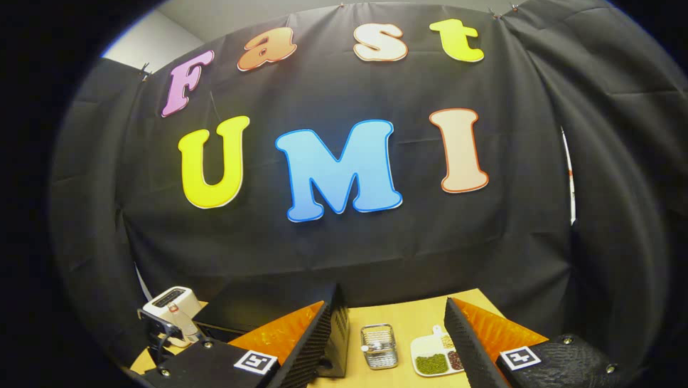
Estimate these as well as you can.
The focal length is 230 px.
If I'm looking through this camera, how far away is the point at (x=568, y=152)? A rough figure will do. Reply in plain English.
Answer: The range from the camera to the point at (x=568, y=152) is 0.45 metres.
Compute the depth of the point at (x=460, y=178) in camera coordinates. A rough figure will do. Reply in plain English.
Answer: From the lens, the point at (x=460, y=178) is about 0.61 metres away.
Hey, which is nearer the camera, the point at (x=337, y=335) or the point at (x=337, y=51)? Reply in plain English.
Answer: Of the point at (x=337, y=51) and the point at (x=337, y=335), the one nearer the lens is the point at (x=337, y=335).
